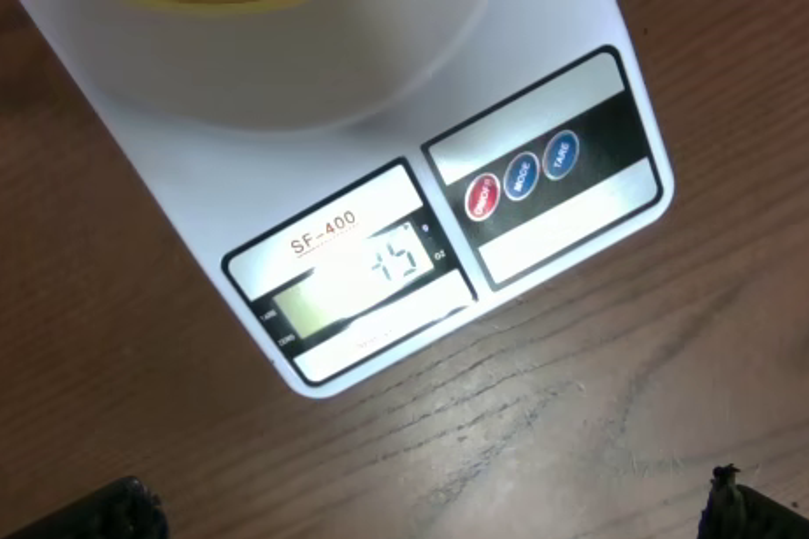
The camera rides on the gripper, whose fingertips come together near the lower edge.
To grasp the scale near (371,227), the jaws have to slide left.
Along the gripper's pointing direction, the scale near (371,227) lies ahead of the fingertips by 10.6 cm.
